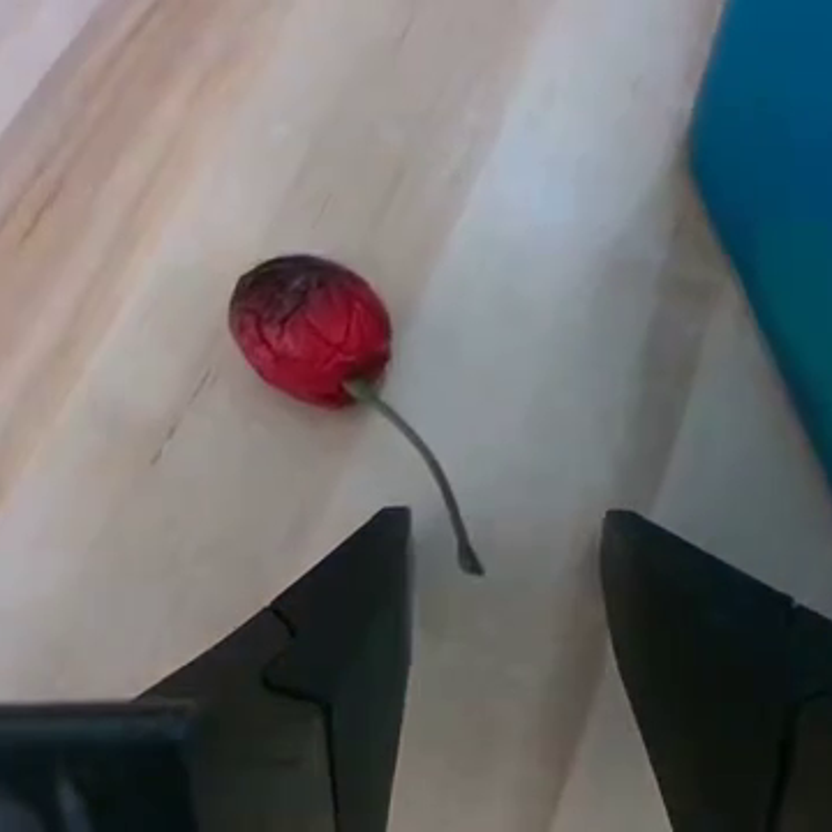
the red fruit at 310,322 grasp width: 0.024 m
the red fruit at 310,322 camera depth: 0.104 m
